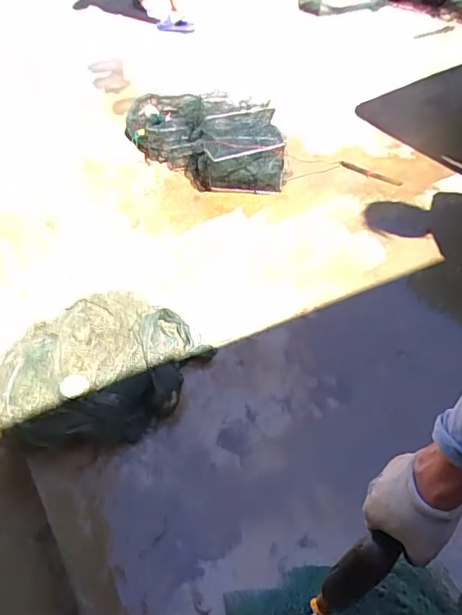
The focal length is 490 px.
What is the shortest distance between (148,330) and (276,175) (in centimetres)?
81.5

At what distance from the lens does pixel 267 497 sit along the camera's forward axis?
1078 mm

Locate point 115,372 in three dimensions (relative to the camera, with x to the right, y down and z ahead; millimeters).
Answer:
(-280, 159, 1188)

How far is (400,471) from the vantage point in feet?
1.74

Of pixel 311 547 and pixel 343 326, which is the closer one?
pixel 311 547

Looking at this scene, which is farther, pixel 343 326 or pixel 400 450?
pixel 343 326

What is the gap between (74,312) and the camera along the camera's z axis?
129.4cm

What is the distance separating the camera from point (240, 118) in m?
1.68

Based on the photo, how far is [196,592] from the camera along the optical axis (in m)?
0.97

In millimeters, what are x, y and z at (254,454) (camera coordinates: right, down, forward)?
(55, 342, 1139)

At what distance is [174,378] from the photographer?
47.15 inches

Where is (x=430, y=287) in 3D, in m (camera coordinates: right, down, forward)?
(0.590, -0.059, 1.444)

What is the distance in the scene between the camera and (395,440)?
115.2 cm

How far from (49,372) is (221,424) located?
0.43 m

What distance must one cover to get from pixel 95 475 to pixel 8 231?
857 mm

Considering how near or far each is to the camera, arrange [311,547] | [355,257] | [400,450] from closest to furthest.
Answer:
[311,547]
[400,450]
[355,257]

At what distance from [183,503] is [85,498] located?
0.723 feet

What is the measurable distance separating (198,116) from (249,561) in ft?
4.68

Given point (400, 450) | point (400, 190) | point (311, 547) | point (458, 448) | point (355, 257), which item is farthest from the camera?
point (400, 190)

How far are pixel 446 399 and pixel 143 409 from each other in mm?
740

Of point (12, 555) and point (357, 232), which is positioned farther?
point (357, 232)

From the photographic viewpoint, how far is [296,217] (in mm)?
1722

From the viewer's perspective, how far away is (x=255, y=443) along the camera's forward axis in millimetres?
1158
